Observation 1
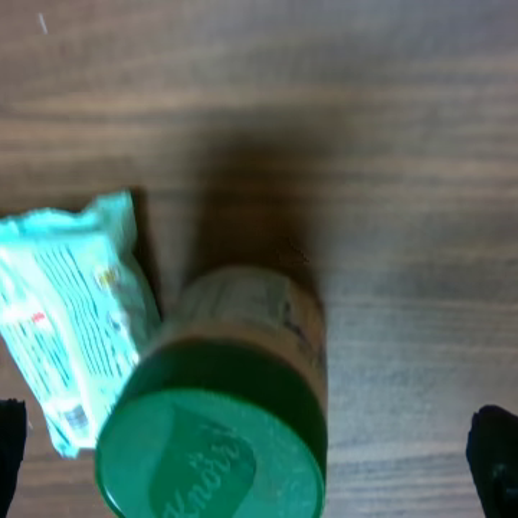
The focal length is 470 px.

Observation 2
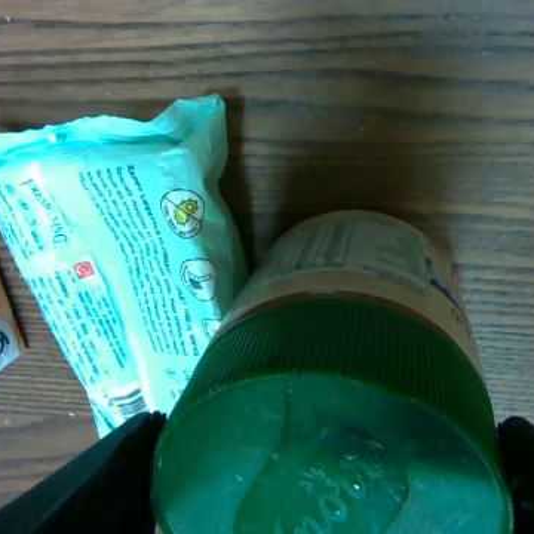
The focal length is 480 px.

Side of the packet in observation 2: left.
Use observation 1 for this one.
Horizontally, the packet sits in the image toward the left.
